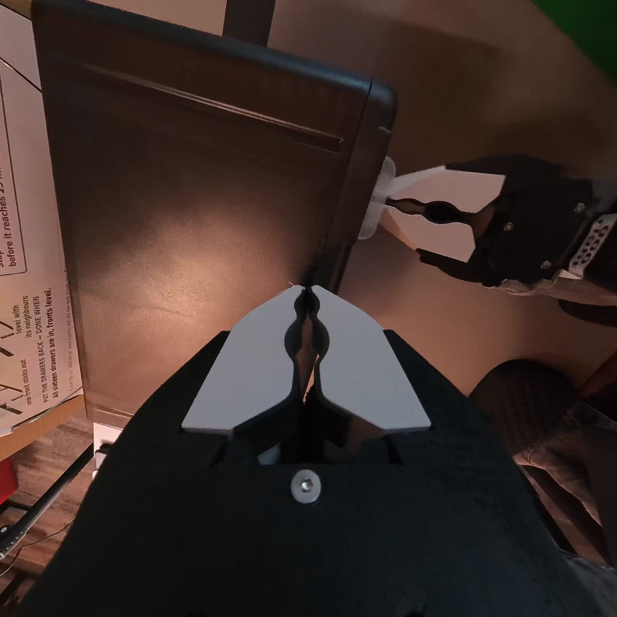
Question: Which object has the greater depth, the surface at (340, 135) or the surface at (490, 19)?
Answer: surface at (490, 19)

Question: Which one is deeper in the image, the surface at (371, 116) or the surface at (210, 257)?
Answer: surface at (210, 257)

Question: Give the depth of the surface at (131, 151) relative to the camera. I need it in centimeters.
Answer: 12.6

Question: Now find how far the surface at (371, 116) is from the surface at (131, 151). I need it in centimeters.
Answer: 11.5

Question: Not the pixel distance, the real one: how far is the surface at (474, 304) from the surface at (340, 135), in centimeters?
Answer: 33.2

